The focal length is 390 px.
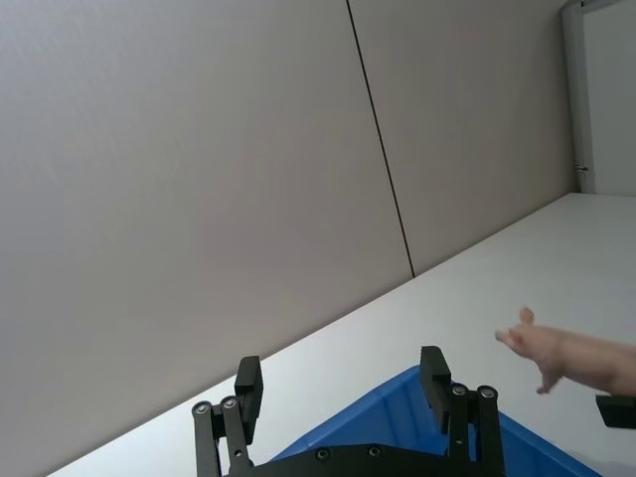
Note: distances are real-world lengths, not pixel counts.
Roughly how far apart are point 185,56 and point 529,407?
1.713ft

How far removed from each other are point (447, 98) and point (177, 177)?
0.444 metres

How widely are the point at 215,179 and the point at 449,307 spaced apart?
363 mm

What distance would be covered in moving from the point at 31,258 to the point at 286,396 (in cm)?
32.3

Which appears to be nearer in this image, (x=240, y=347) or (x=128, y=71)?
(x=128, y=71)

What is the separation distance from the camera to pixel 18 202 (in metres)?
0.407

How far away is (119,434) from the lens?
482 mm

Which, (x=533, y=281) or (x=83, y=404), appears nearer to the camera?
(x=83, y=404)

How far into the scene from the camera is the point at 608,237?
60.6 cm

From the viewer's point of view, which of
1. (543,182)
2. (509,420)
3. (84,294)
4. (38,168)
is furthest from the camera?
(543,182)

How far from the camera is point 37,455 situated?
1.454ft

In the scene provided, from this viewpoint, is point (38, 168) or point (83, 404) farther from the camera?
point (83, 404)

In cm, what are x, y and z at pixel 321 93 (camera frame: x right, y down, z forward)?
(0.2, -19.3, 54.4)

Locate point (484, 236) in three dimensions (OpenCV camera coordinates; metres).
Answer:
(0.308, 0.006, 0.730)

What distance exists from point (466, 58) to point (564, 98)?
269mm

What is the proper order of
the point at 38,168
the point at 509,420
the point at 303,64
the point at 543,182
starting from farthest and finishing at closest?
the point at 543,182, the point at 303,64, the point at 38,168, the point at 509,420

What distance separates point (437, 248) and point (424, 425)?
1.250 ft

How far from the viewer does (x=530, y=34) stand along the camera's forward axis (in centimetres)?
69.5

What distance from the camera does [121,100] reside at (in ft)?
1.436

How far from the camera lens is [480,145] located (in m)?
0.688

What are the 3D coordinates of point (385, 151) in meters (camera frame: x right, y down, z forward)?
(0.101, -0.125, 0.605)

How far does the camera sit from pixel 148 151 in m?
0.457

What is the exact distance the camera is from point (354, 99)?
56.8 cm
